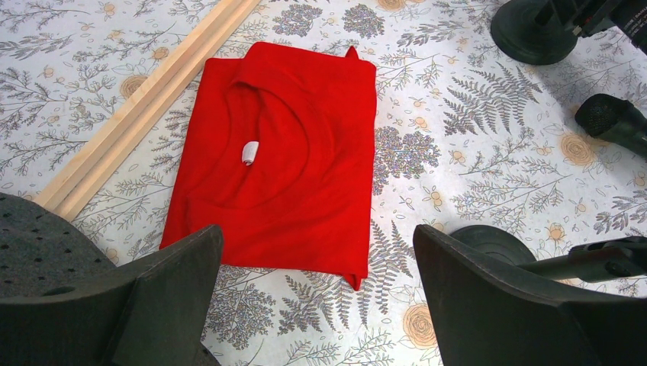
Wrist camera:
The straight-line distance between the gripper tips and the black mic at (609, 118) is 40.3 centimetres.
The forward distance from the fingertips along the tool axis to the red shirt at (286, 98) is 22.0 centimetres.
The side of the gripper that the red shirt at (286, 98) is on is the left.
